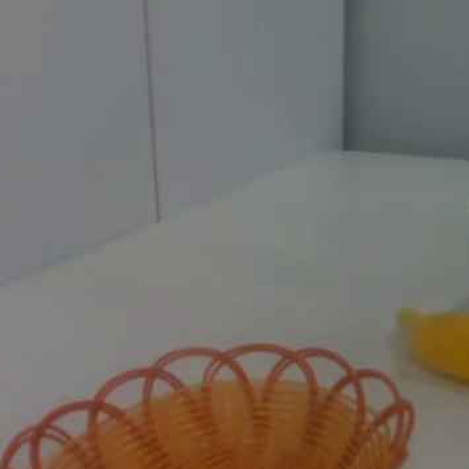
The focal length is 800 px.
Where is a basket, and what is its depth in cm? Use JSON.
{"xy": [219, 448], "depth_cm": 34.6}
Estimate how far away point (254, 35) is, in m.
0.790
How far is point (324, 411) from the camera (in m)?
0.344
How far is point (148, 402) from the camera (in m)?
0.344
